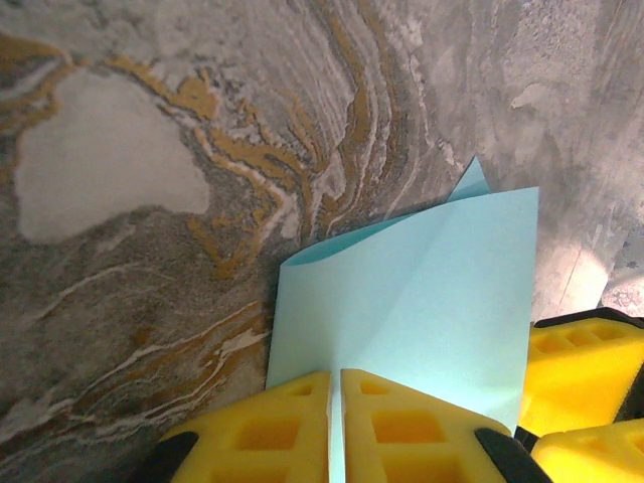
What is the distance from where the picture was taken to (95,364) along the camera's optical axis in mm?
51

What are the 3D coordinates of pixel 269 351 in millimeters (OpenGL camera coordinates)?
(-11, -21, -76)

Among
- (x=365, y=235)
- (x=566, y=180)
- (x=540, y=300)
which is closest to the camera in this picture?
(x=365, y=235)

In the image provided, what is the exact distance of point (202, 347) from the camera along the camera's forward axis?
0.063m

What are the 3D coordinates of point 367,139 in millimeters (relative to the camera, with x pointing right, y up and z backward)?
(8, 19, -74)

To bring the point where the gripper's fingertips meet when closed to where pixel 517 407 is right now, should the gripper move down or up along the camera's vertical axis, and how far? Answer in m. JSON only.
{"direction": "down", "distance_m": 0.025}

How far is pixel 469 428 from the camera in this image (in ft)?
0.206

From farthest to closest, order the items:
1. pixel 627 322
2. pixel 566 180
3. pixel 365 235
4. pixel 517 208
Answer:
pixel 566 180 → pixel 627 322 → pixel 517 208 → pixel 365 235

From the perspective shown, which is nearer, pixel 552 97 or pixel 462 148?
pixel 462 148

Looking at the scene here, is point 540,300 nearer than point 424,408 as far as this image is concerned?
No

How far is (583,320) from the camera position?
15.9cm

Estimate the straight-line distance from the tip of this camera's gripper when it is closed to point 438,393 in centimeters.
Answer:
4.8

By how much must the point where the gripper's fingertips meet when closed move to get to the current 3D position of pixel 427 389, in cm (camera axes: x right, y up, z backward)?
(3.0, -1.0, -2.8)

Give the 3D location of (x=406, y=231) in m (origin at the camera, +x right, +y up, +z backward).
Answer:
(0.019, 0.002, -0.093)

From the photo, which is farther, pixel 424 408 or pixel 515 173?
pixel 515 173

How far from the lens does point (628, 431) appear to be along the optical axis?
10.8cm

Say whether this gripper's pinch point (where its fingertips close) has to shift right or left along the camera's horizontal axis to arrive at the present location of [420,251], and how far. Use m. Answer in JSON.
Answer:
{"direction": "right", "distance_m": 0.022}

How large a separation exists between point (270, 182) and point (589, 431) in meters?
0.113

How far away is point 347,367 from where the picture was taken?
0.310 ft

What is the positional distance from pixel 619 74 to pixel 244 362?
0.222 m

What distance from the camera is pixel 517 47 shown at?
0.105m

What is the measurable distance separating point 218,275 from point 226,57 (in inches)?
1.21

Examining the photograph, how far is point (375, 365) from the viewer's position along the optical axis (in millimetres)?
102

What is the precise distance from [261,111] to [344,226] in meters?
0.030

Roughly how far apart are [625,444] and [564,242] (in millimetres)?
153

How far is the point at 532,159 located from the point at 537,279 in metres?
0.099

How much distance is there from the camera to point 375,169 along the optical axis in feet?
0.260
